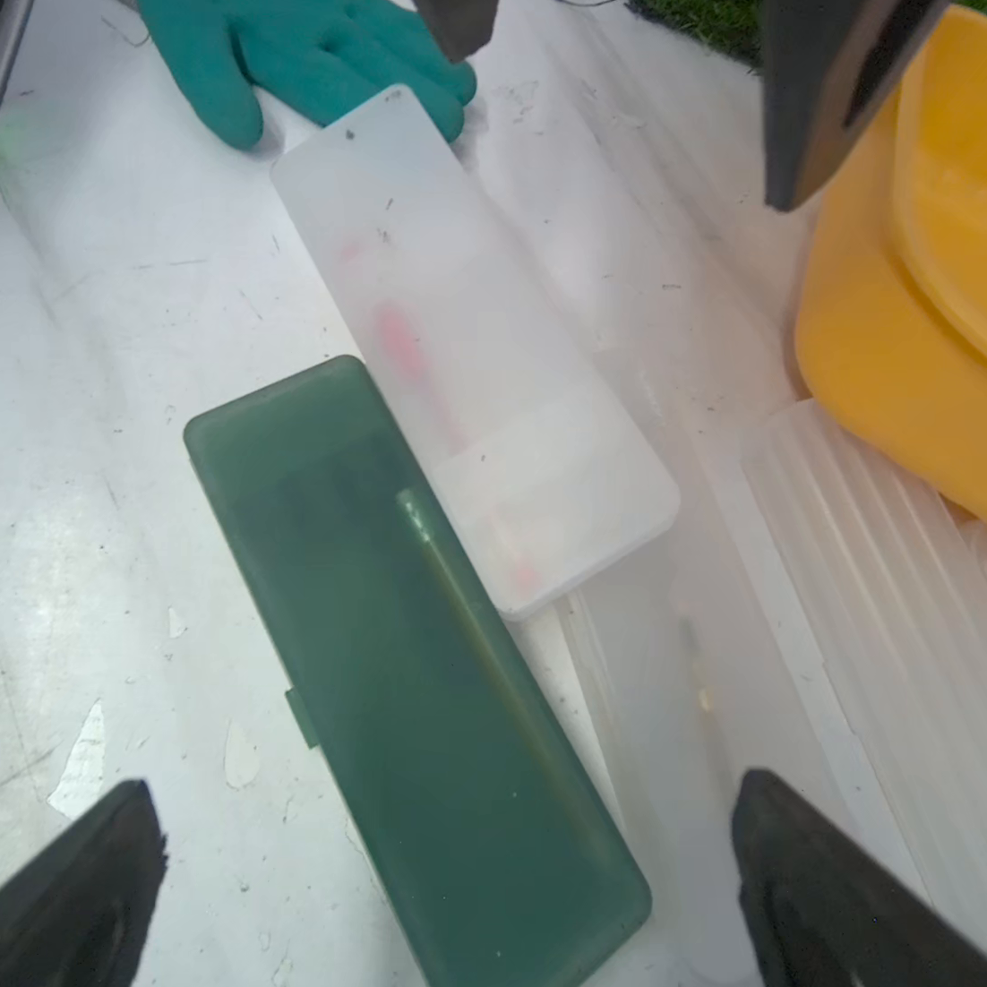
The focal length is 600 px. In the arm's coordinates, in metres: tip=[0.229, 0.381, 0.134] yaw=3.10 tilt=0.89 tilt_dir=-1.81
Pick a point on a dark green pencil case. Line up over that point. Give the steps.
Dark green pencil case: at (416, 685)
Spot straight below the gripper: (366, 778)
Gap right in the picture: about 0.014 m
Gap up in the picture: about 0.025 m
Picture right, in the arm's axes = (cos(yaw), sin(yaw)) = (cos(3.10), sin(3.10)) = (-0.999, 0.042)
Picture up, in the arm's axes = (-sin(yaw), cos(yaw)) = (-0.042, -0.999)
Move = gap right * picture right + gap up * picture up = 0.014 * (-0.999, 0.042) + 0.025 * (-0.042, -0.999) = (-0.015, -0.024) m
Target = tip + move = (0.229, 0.381) + (-0.015, -0.024) = (0.214, 0.357) m
Length of the move = sqrt((-0.015)^2 + (-0.024)^2) = 0.028 m
Lined up already (within 0.02 m)? 0.028 >= 0.02, so no
